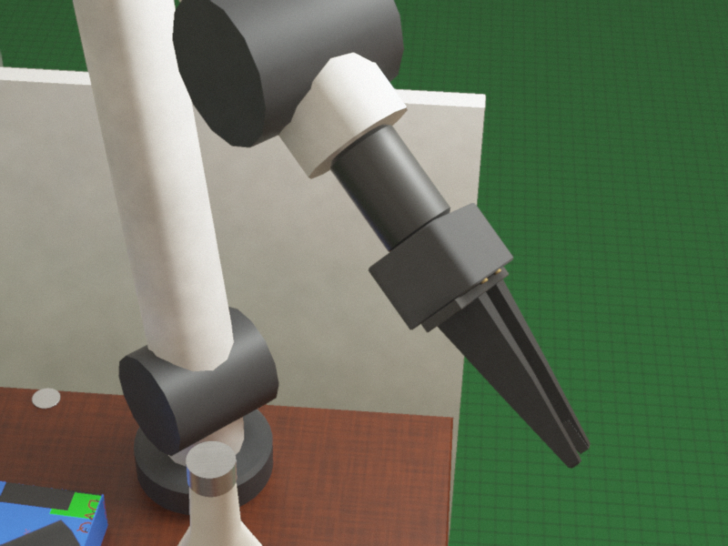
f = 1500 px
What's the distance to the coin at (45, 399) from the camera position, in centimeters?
135.7 centimeters
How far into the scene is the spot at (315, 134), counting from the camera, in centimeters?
82.2 centimeters
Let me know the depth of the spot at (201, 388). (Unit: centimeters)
118.5 centimeters
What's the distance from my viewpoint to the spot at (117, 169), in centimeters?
110.0 centimeters
